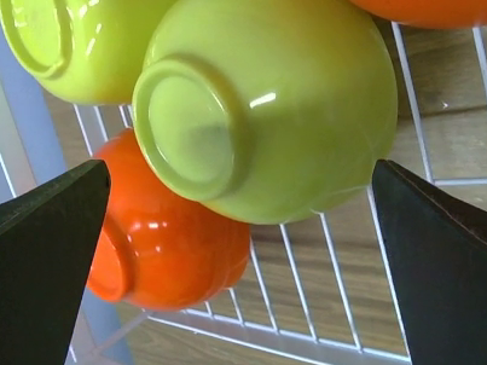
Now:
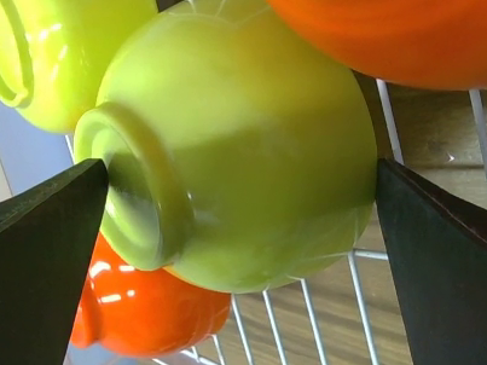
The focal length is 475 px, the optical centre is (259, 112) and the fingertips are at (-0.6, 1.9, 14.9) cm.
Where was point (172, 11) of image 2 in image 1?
out of view
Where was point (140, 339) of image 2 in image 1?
[165, 291]
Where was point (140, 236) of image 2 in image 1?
[200, 172]
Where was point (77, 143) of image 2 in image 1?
[135, 98]
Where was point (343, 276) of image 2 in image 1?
[361, 226]
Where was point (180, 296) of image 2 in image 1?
[203, 249]
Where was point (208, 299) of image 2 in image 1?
[225, 252]
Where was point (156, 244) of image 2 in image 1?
[219, 176]
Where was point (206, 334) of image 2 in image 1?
[221, 287]
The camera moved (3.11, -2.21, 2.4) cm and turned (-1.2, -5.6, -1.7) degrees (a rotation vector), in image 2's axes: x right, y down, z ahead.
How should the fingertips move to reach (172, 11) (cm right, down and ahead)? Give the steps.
In image 1: out of view, so can't triangulate
Estimated depth ≈ 15.7 cm
Right of the camera = (x - centre x) · depth / focal length = (172 - 259) · 15.7 / 475 = -2.9 cm
Down from the camera = (y - centre y) · depth / focal length = (11 - 112) · 15.7 / 475 = -3.3 cm
From the fingertips = (right, down, depth) - fingertips = (-2.9, -3.3, 15.7) - (-0.6, 1.9, 14.9) = (-2.3, -5.2, 0.8) cm
Between the fingers? no
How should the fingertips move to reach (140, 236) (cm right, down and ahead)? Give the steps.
In image 1: (200, 172)
Lens distortion: small
Corrected for the turn = (200, 172) rotated by (1.2, 5.6, 1.7) degrees = (245, 160)
Disparity in x = 245 - 140 = 105 px
Pixels from centre = 245 - 259 = -14 px
Depth = (focal length · move right - pixels from centre · move ahead) / disparity = (475 · 3.11 - (-14) · 2.4) / 105 = (1477.25 - (-33.6)) / 105 = 1510.85 / 105 = 14.4 cm
Right of the camera = (x - centre x) · depth / focal length = (140 - 259) · 14.4 / 475 = -3.6 cm
Down from the camera = (y - centre y) · depth / focal length = (236 - 112) · 14.4 / 475 = 3.8 cm
From the fingertips = (right, down, depth) - fingertips = (-3.6, 3.8, 14.4) - (-0.6, 1.9, 14.9) = (-3.0, 1.9, -0.5) cm
Between the fingers? maybe
